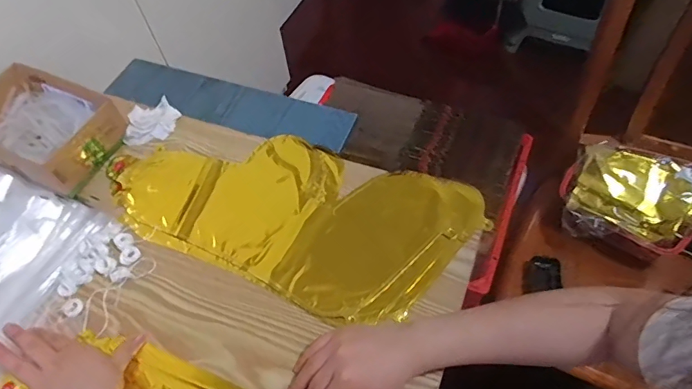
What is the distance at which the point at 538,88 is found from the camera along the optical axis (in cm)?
190.1

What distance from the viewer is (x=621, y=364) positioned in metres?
0.434

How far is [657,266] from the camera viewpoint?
36.51 inches

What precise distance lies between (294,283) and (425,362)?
0.168 metres

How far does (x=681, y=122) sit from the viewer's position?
100.2cm

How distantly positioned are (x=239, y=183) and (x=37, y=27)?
0.620 meters

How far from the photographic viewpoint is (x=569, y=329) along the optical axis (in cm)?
45.2

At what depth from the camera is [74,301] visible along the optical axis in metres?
0.537

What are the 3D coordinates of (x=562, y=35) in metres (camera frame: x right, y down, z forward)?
(0.825, -0.606, 1.825)

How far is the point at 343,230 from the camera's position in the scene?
1.910 feet

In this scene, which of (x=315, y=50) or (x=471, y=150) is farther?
(x=315, y=50)

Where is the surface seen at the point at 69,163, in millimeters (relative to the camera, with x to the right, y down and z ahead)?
(-354, -39, 612)

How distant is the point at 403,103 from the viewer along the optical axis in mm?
1025

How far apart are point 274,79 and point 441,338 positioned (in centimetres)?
143.3

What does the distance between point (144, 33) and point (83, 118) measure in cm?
45.2

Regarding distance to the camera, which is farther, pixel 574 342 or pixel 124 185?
pixel 124 185

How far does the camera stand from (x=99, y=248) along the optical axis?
1.873 ft

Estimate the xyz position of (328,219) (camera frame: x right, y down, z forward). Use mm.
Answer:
(-22, 30, 585)

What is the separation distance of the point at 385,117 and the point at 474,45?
1123mm

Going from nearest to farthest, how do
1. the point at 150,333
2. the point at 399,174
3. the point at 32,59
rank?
the point at 150,333 < the point at 399,174 < the point at 32,59

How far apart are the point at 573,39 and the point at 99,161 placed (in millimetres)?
1750

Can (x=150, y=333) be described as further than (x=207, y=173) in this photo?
No

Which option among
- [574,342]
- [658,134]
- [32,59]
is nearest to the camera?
[574,342]
